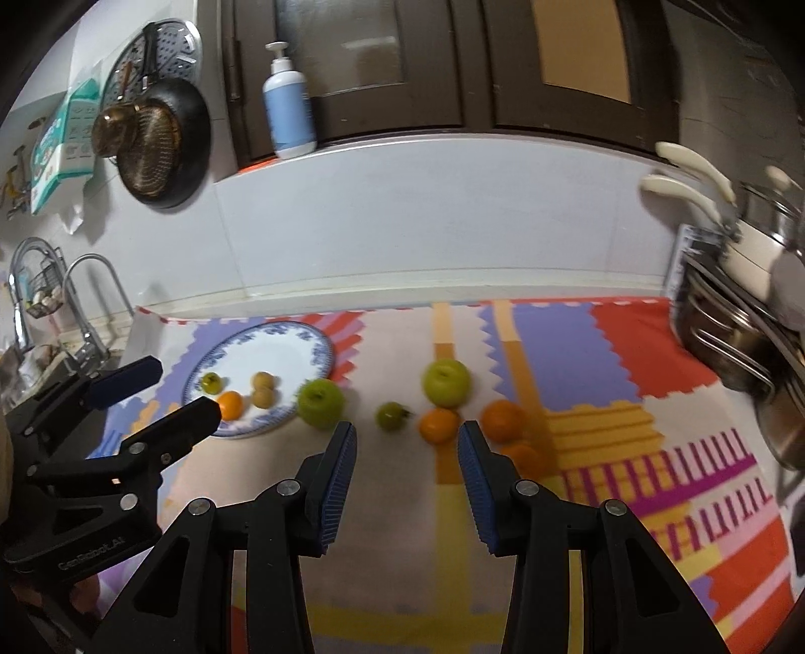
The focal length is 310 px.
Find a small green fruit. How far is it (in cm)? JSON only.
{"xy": [393, 416], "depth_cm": 28.5}
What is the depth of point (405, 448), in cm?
27.7
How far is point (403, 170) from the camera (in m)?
0.345
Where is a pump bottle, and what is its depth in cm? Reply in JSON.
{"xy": [288, 108], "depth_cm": 29.6}
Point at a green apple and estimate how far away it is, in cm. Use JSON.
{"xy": [321, 403], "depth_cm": 28.0}
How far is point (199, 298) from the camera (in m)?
0.481
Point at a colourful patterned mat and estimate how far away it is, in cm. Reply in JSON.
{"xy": [629, 453], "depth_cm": 23.2}
